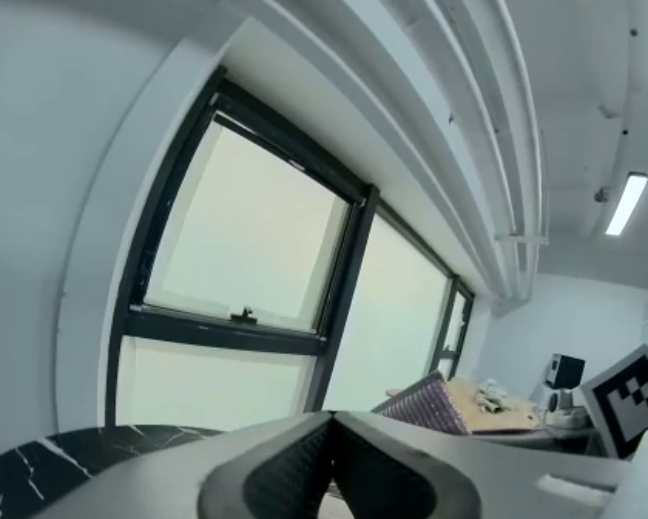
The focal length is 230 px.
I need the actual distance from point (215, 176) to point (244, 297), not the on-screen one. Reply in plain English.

In the real scene, point (215, 176) and point (244, 297) are separated by 47.8 cm, point to point.

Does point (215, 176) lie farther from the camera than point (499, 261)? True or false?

false

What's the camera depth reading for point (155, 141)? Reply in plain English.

The camera depth at point (155, 141) is 40.0 cm.

